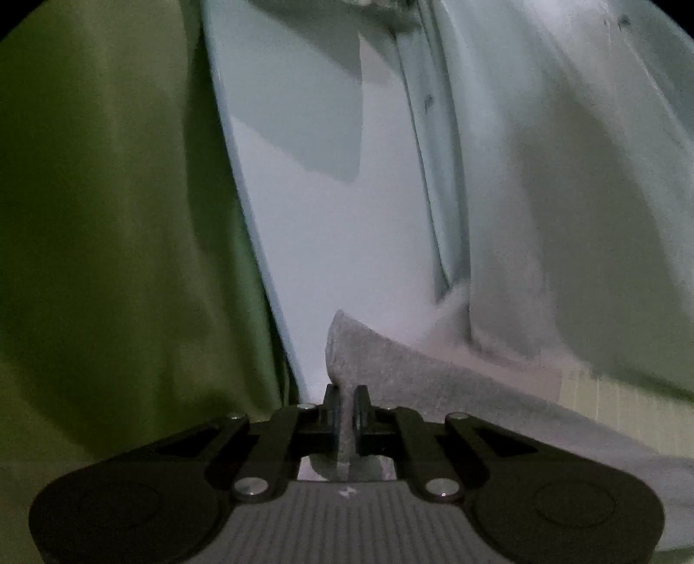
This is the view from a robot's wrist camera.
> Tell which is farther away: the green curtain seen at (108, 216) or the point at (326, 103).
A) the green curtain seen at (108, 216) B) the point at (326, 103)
B)
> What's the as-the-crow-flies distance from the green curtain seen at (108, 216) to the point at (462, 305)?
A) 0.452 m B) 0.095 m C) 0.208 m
A)
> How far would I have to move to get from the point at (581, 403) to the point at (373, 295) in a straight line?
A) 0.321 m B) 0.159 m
A)
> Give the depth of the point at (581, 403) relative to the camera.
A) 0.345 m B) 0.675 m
A)
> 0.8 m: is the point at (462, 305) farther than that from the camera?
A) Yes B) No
B)
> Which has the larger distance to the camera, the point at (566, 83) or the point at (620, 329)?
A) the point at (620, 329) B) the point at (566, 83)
A)
